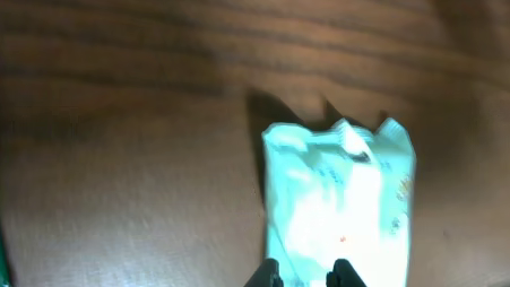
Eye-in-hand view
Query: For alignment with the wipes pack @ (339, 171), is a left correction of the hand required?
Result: no
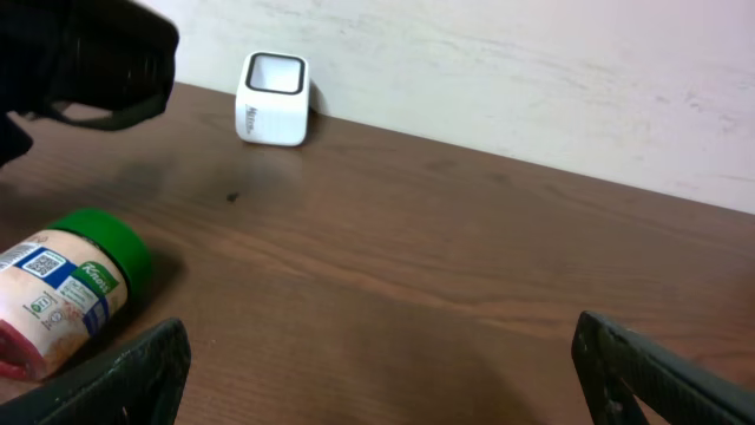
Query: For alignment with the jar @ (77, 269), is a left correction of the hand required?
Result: yes
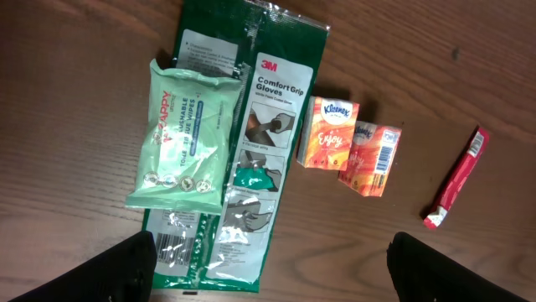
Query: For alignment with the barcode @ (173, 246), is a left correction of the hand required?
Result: yes
